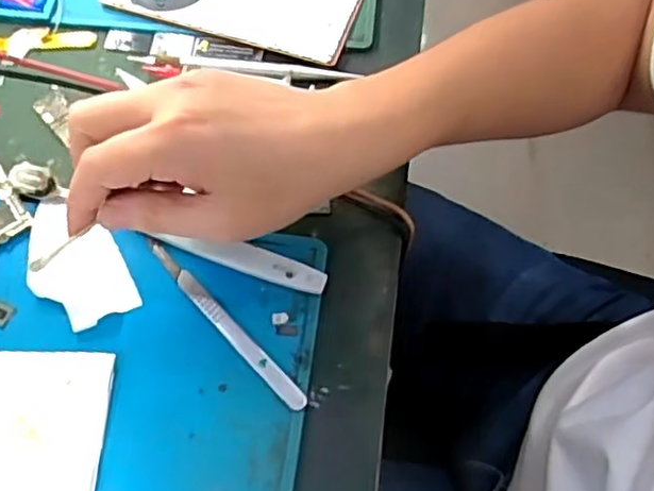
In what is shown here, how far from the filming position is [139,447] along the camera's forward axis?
0.33 meters

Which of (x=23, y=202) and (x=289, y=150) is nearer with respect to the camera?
(x=289, y=150)

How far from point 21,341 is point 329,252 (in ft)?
0.54

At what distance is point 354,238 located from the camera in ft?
1.26

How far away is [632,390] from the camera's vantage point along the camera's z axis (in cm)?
39.8

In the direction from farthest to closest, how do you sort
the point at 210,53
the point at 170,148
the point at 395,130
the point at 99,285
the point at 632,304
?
1. the point at 632,304
2. the point at 210,53
3. the point at 99,285
4. the point at 395,130
5. the point at 170,148

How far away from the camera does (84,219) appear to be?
326mm

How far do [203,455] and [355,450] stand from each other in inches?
2.89

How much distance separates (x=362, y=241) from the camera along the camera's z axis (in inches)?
15.06

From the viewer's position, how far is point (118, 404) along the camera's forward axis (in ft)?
1.12

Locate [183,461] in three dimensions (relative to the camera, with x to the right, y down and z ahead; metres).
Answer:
(-0.069, 0.104, 0.332)

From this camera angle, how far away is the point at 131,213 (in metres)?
0.33

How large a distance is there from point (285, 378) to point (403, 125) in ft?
0.45

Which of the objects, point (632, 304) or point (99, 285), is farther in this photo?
point (632, 304)

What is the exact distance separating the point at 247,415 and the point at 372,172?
0.13 metres

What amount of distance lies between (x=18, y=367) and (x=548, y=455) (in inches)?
11.84

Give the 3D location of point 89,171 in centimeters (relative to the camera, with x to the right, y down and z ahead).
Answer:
(-10.4, -3.3, 30.5)

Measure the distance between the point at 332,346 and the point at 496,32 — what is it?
0.637ft

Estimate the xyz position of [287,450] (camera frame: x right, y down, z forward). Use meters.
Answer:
(-0.019, 0.099, 0.334)

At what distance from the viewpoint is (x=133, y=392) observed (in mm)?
344

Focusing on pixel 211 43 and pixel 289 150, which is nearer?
pixel 289 150

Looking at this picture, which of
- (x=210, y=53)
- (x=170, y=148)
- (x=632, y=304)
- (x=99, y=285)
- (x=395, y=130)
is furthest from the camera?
(x=632, y=304)

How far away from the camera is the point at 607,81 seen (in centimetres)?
39.9
